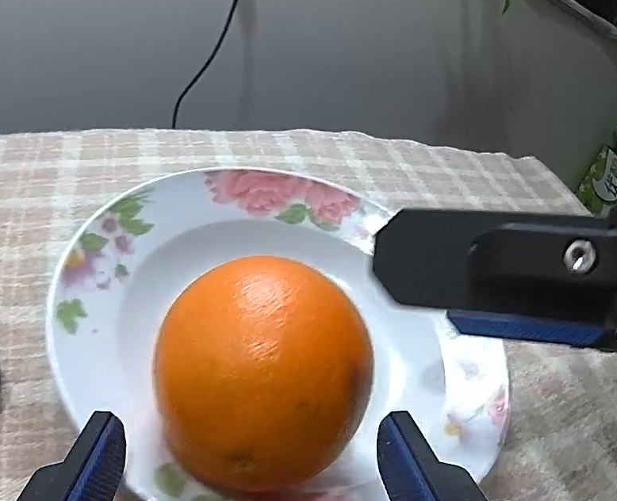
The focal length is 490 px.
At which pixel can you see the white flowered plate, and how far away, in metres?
(135, 251), 0.188 metres

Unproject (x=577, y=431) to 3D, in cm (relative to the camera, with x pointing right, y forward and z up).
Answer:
(14.0, 20.9, -8.7)

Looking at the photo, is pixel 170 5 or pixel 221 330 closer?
pixel 221 330

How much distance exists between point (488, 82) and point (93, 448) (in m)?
0.63

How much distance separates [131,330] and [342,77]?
1.407 feet

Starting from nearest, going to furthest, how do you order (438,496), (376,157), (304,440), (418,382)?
(438,496) → (304,440) → (418,382) → (376,157)

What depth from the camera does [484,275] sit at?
79 millimetres

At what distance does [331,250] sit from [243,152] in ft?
0.39

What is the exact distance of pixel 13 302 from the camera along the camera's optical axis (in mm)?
177

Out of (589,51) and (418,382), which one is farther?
(589,51)

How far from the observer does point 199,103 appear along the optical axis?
48.1 centimetres

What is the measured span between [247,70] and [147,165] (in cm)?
24.0

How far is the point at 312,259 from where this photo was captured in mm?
232

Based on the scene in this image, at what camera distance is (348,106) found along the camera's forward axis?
549 millimetres

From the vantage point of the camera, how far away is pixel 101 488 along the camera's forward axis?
90mm

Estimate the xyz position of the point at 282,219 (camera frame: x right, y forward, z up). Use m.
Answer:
(-0.012, 0.236, 0.015)

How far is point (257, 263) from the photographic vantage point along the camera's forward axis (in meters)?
0.13

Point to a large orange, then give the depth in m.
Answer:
(263, 374), 0.109 m

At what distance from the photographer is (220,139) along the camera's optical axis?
32.3 centimetres
